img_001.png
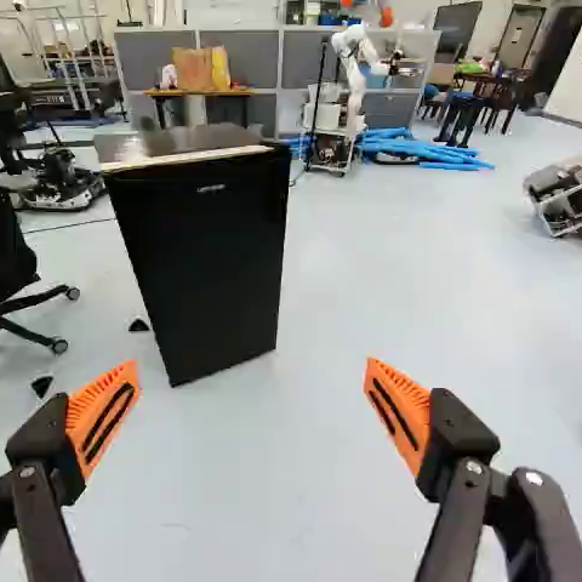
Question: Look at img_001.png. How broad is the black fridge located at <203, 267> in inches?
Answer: Around 17.2 inches

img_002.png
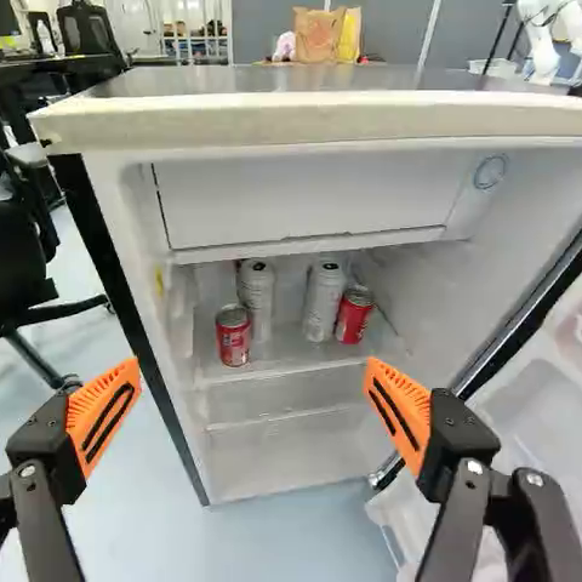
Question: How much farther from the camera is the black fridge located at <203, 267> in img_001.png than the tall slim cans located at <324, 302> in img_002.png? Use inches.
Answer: 13.0 inches

